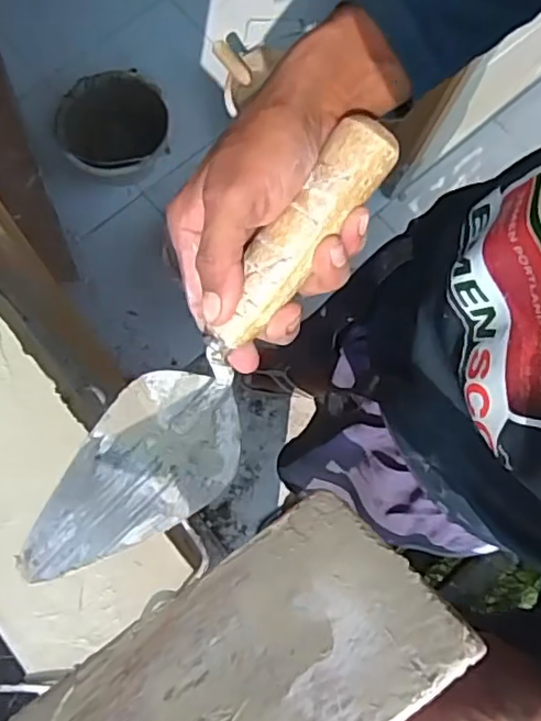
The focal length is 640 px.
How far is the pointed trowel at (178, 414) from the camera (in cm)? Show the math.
Opposite edges: (395, 136), (36, 582)
True size ≈ 31.8 cm
Size in the image = √((395 - 36)² + (582 - 136)²) = 573 px
Distance from the camera = focal length × true size / size in the image = 640 × 31.8 / 573 = 35.5 cm
